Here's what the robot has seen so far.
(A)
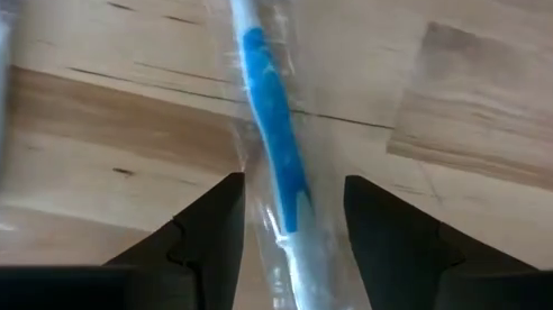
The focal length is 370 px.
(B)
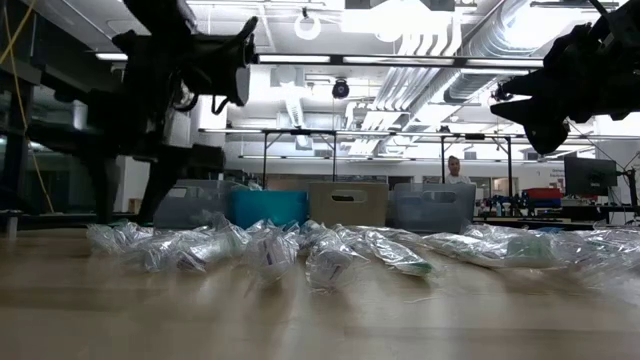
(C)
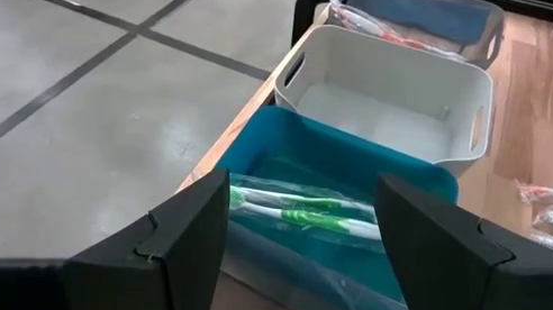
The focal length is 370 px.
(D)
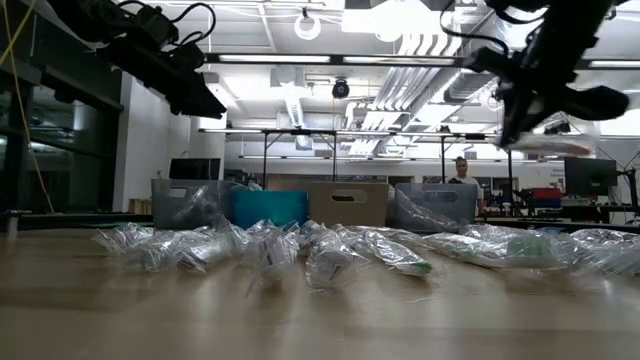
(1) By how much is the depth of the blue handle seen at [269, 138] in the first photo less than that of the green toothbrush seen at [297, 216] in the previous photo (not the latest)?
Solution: 17.7cm
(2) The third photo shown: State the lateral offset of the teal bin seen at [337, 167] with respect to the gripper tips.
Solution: Right by 5.2cm
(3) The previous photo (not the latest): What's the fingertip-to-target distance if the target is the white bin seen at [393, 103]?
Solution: ~36.2cm
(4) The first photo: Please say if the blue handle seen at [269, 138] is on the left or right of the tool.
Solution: Left
